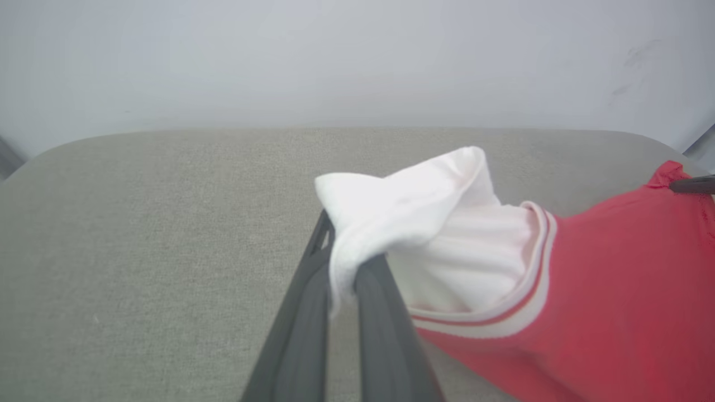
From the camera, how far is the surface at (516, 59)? 0.566 m
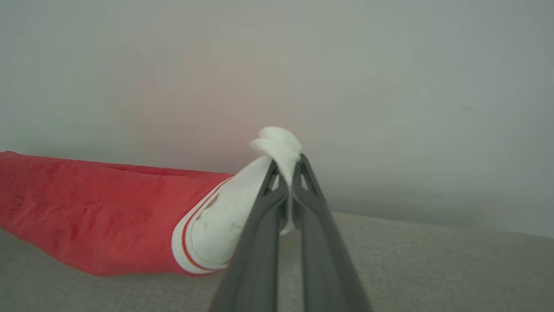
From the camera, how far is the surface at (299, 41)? 0.283 m
